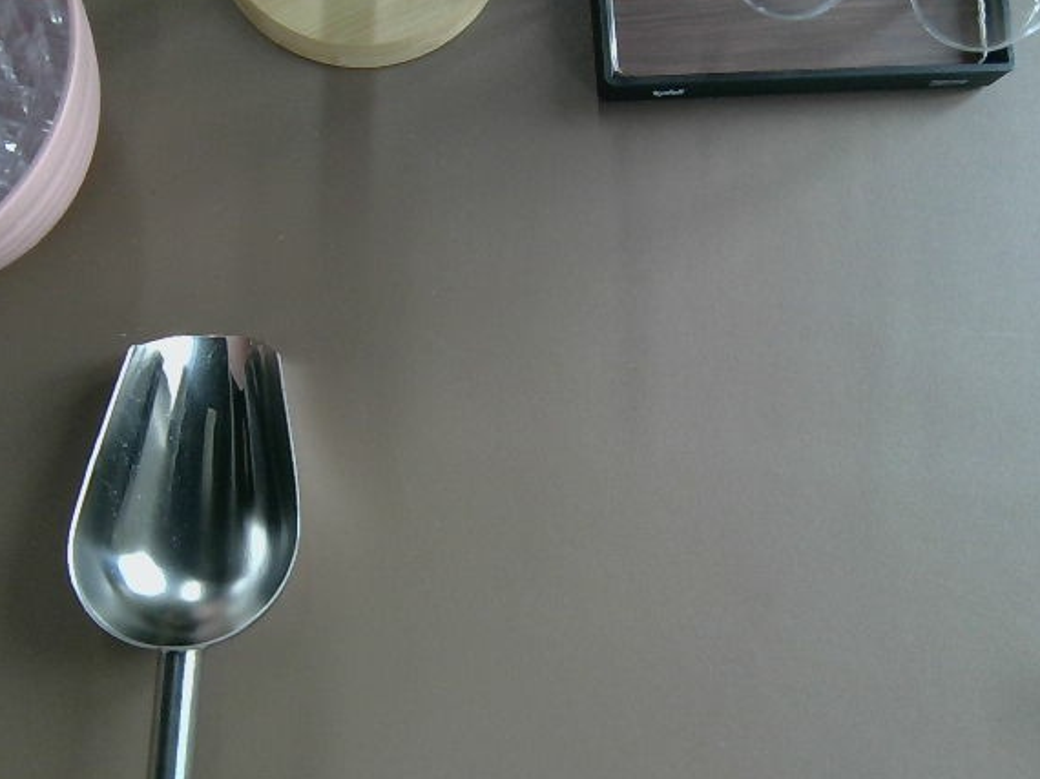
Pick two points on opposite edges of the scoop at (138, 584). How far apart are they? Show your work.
True span ≈ 8.3 cm
Edges: (66, 560), (253, 623)
Span in pixels = √((253 - 66)² + (623 - 560)²) = 197 px
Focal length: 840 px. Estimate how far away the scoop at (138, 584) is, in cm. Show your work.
Distance = focal length × true span / span in pixels = 840 × 8.3 / 197 = 35.4 cm
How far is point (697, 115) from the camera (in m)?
0.437
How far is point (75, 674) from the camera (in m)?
0.393
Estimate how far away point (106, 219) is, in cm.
41.6
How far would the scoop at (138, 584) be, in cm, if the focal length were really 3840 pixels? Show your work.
Distance = focal length × true span / span in pixels = 3840 × 8.3 / 197 = 161.8 cm
